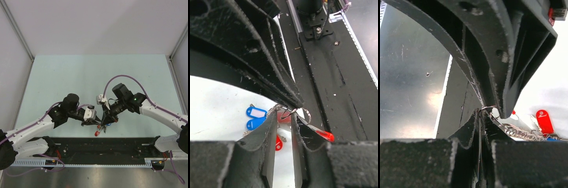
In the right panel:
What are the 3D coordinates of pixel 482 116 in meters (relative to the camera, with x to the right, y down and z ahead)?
(0.007, 0.018, 0.119)

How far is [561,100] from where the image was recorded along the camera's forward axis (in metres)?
0.270

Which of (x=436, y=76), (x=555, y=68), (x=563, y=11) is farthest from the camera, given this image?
(x=436, y=76)

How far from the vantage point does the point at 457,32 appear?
0.094 m

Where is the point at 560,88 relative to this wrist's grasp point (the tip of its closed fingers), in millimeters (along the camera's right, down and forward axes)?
(154, -28, 125)

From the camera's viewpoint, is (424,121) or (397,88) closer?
(424,121)

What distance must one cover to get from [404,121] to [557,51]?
413 mm

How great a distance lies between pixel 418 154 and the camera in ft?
0.108

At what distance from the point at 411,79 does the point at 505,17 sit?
429 mm

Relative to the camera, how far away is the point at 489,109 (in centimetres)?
14.9

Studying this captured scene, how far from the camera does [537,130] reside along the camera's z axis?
278mm

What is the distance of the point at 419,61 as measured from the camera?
446 mm

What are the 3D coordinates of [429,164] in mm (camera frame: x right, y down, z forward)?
(-9, 14, 32)

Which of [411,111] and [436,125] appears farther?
[411,111]

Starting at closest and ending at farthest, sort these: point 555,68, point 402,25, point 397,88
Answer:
point 555,68 < point 397,88 < point 402,25

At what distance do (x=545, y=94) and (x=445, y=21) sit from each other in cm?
25.2

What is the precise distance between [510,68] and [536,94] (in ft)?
0.730

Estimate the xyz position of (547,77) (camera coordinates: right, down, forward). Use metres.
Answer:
(0.141, -0.032, 0.288)

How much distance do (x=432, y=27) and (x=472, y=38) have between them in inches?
1.01

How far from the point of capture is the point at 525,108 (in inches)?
11.67

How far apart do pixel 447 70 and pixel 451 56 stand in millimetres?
37

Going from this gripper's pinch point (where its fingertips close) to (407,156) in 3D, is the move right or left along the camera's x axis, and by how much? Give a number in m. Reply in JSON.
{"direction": "left", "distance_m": 0.020}

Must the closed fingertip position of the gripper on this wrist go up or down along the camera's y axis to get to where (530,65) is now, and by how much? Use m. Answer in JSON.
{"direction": "up", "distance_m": 0.041}

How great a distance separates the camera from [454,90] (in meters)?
0.371

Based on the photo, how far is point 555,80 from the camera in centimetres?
28.1

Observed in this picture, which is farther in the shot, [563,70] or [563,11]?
[563,70]

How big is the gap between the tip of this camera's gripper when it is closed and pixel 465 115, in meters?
0.203
